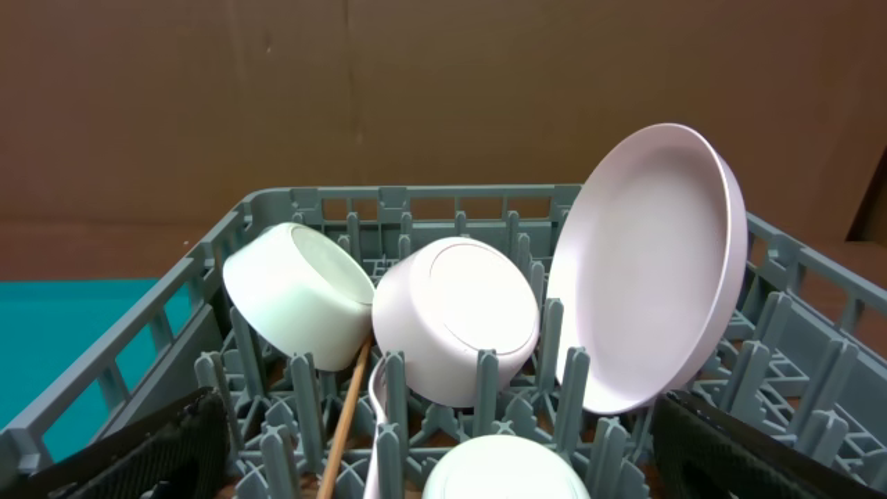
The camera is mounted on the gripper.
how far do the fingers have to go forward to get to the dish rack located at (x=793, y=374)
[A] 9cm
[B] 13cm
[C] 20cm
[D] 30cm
C
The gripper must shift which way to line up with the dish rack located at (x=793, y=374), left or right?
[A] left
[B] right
B
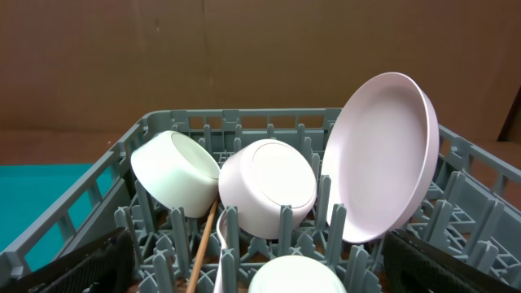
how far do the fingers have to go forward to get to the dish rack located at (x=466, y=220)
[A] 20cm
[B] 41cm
A
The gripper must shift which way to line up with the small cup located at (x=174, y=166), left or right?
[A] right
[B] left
B
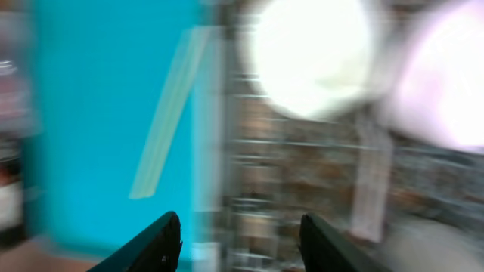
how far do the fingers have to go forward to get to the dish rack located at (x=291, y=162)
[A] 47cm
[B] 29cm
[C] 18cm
C
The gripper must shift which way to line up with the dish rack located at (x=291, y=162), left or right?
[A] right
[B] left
A
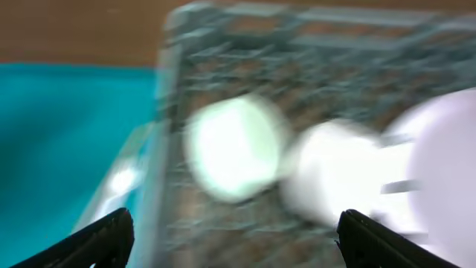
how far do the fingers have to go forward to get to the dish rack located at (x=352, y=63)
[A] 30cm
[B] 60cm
A
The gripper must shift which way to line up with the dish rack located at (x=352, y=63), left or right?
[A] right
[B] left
A
